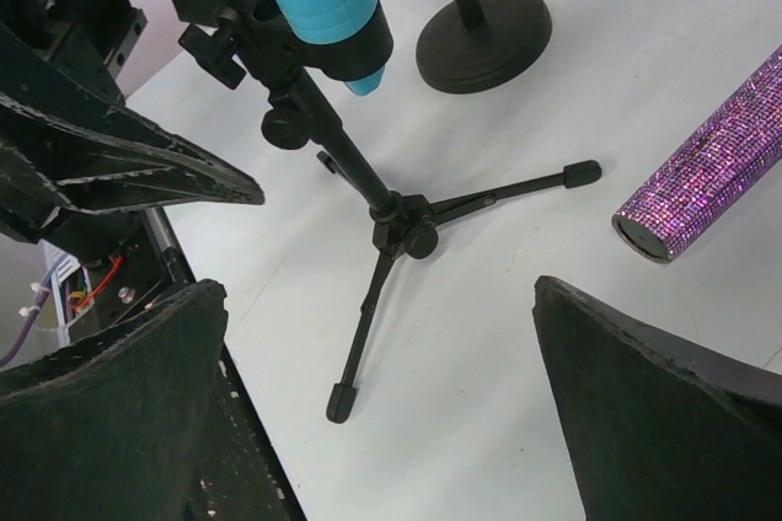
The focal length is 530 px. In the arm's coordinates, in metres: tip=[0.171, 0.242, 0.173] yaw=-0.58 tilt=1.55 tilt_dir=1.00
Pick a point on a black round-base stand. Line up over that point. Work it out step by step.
Black round-base stand: pixel (482, 42)
Going straight down, the gripper lands at: (518, 440)
Offset right in the image ≈ 0.025 m, ignoring height (the point only appears left of the landing spot because of the viewpoint)
Offset up in the image ≈ 0.287 m
Image right, in the arm's axes = (cos(yaw), sin(yaw)) = (cos(-0.58), sin(-0.58)) = (0.836, -0.548)
Image up, in the arm's axes = (-sin(yaw), cos(yaw)) = (0.548, 0.836)
Move = offset right × image right + offset up × image up = 0.025 × (0.836, -0.548) + 0.287 × (0.548, 0.836) = (0.178, 0.226) m
Target = tip + move = (0.171, 0.242) + (0.178, 0.226) = (0.349, 0.468) m
Distance to move = √(0.178² + 0.226²) = 0.288 m
Lined up before moving (within 0.02 m)? 0.288 ≥ 0.02, so no
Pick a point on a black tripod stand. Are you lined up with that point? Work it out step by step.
Black tripod stand: pixel (255, 36)
Going straight down, the gripper lands at: (518, 440)
Offset right in the image ≈ -0.042 m
Offset up in the image ≈ 0.113 m
Image right, in the arm's axes = (cos(yaw), sin(yaw)) = (cos(-0.58), sin(-0.58)) = (0.836, -0.548)
Image up, in the arm's axes = (-sin(yaw), cos(yaw)) = (0.548, 0.836)
Move = offset right × image right + offset up × image up = -0.042 × (0.836, -0.548) + 0.113 × (0.548, 0.836) = (0.027, 0.117) m
Target = tip + move = (0.171, 0.242) + (0.027, 0.117) = (0.198, 0.359) m
Distance to move = √(0.027² + 0.117²) = 0.120 m
Lined up (within 0.02 m)? 0.120 ≥ 0.02, so no
